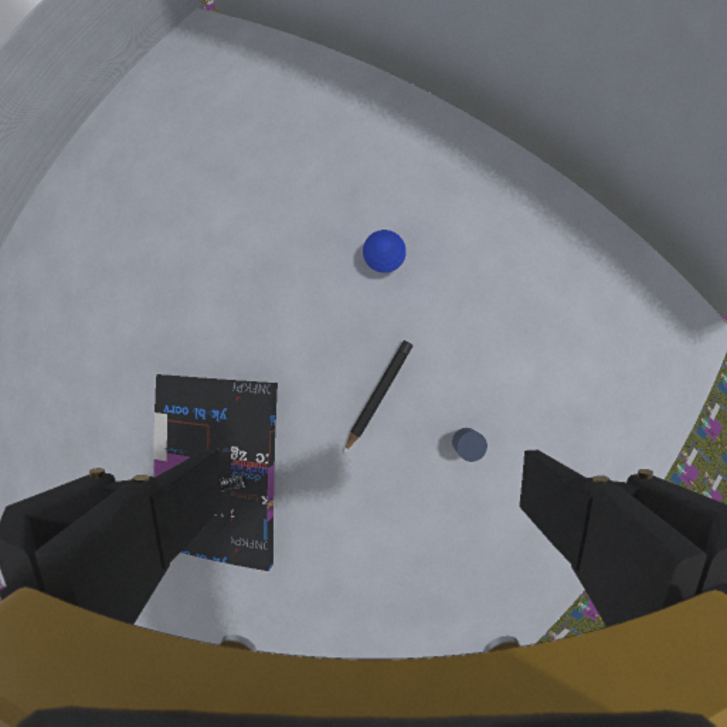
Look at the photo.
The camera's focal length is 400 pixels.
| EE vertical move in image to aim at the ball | Up |
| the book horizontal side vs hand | Left |
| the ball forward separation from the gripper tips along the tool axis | 21.2 centimeters |
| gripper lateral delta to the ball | 1.1 centimeters right |
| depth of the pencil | 35.6 centimeters |
